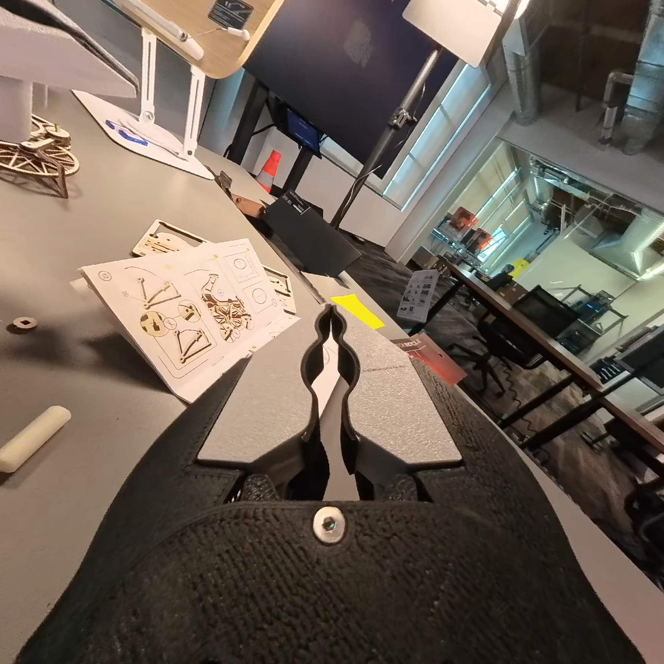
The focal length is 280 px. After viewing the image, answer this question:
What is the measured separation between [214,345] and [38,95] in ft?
1.641

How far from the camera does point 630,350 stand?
1.433 m

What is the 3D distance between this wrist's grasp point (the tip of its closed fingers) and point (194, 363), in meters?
0.109

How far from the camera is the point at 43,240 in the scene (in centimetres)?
20.7

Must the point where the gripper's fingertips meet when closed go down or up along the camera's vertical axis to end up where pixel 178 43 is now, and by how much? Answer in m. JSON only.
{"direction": "up", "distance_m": 0.388}

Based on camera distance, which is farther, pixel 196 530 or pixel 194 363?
pixel 194 363

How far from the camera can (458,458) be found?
0.214ft

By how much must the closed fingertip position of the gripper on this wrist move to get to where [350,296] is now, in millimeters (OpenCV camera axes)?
(33, -49, 332)

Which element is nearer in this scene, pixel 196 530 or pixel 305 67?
pixel 196 530

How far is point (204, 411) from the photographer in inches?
3.05

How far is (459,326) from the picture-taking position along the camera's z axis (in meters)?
4.173

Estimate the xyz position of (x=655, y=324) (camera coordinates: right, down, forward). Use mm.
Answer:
(4997, -120, 4298)

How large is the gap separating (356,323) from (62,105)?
600 mm

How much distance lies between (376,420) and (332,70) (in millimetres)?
1944

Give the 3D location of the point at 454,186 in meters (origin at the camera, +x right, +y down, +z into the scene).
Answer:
(2.086, -2.475, 4.741)

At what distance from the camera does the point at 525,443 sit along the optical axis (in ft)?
6.055

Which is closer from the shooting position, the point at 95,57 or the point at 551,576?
the point at 551,576

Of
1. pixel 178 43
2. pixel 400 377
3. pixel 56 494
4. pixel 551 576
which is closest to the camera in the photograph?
pixel 551 576

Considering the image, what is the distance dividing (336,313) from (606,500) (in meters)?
3.417

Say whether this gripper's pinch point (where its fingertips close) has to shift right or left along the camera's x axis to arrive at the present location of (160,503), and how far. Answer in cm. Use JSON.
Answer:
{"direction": "left", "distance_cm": 3.5}

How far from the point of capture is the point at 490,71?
395.3cm

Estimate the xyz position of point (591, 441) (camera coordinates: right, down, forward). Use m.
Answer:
(3.080, 1.300, 3.310)

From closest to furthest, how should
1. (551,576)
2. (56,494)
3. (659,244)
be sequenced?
(551,576) < (56,494) < (659,244)

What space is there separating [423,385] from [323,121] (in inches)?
76.61

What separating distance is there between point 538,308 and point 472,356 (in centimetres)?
74.1

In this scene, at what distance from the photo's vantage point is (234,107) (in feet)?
7.229

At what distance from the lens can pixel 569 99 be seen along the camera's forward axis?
388.5 centimetres
